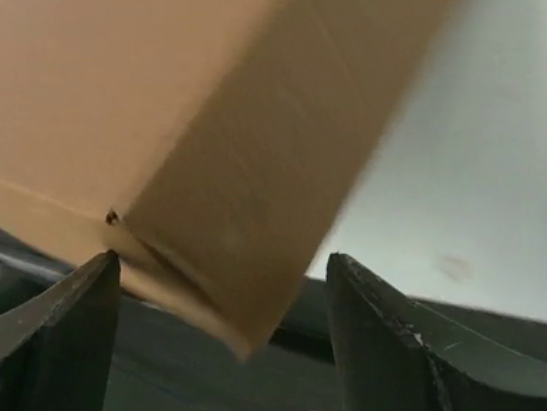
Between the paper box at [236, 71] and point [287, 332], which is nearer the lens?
the paper box at [236, 71]

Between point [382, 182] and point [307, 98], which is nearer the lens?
point [307, 98]

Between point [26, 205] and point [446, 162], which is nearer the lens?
point [26, 205]

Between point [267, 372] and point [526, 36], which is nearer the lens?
point [526, 36]

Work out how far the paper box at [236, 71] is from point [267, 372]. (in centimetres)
approx. 22.7 cm

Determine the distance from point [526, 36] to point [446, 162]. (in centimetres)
approx. 5.5 cm

